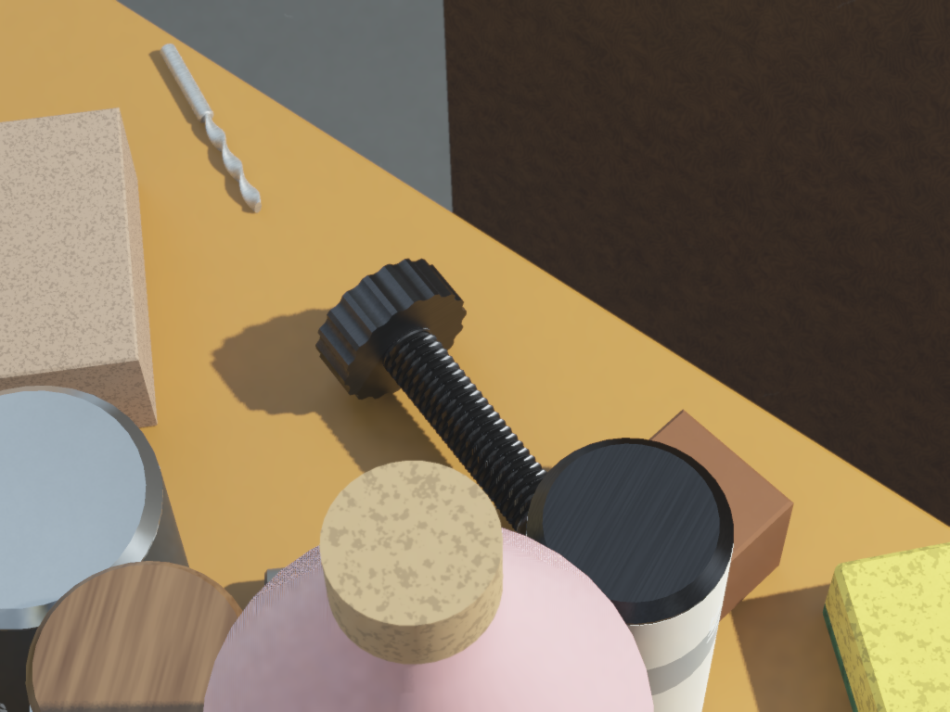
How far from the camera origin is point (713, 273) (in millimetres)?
1393

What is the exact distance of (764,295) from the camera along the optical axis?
137.2cm

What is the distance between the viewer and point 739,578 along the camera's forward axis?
0.67 m

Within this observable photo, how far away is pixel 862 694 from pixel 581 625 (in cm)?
26.9

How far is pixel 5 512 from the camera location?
0.59 m

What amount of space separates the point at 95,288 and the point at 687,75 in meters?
0.62

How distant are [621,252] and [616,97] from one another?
0.518 feet

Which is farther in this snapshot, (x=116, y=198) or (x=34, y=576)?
(x=116, y=198)

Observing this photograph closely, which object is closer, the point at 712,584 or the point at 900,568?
the point at 712,584

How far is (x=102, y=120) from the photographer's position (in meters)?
0.74

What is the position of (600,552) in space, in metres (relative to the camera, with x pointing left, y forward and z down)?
(-0.032, 0.554, 0.049)

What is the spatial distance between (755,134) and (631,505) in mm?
721

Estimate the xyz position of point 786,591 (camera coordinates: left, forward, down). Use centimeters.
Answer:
(-9.8, 69.4, 7.4)

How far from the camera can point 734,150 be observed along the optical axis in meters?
1.28

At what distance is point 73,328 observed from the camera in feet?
2.29

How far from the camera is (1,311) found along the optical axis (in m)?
0.70

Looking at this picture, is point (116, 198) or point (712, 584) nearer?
point (712, 584)
